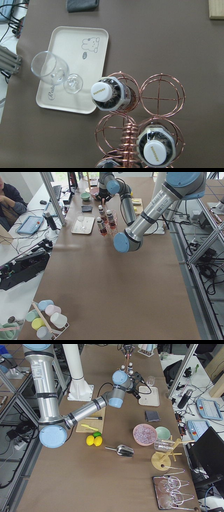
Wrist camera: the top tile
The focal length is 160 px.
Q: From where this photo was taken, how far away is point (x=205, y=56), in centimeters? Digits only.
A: 53.5
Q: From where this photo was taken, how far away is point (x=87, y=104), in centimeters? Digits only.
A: 54.9
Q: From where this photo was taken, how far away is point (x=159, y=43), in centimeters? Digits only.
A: 56.6
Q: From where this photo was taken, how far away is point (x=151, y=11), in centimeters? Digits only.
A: 59.8
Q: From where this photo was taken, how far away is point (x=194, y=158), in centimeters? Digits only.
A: 47.4
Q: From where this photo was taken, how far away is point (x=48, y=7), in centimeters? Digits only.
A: 66.1
